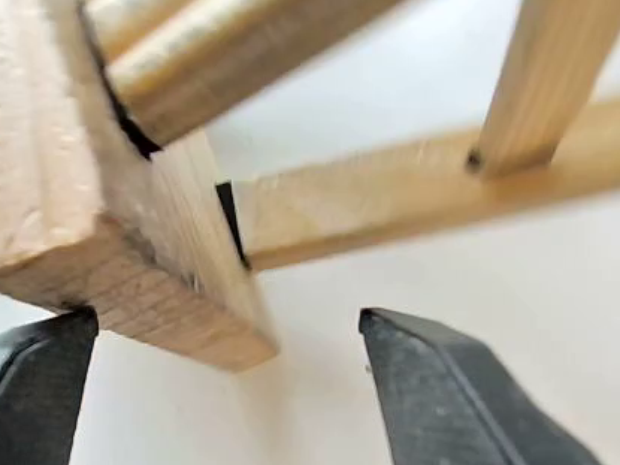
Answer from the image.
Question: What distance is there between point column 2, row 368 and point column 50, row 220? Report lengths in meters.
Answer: Roughly 0.023 m.

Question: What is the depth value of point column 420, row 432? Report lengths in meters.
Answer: Roughly 0.074 m.

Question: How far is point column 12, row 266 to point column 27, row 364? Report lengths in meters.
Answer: Roughly 0.015 m.

